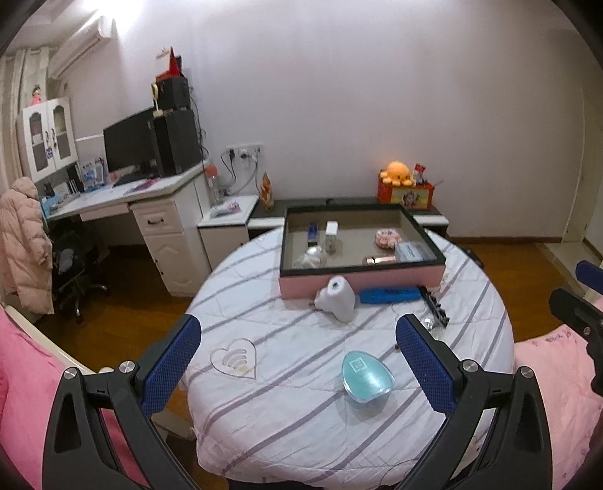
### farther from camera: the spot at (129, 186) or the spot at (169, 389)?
The spot at (129, 186)

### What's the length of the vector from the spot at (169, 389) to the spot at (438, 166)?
1.77 metres

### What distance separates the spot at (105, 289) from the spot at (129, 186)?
0.86 metres

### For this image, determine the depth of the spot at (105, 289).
1.34 metres

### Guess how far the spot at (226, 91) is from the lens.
1.18 metres

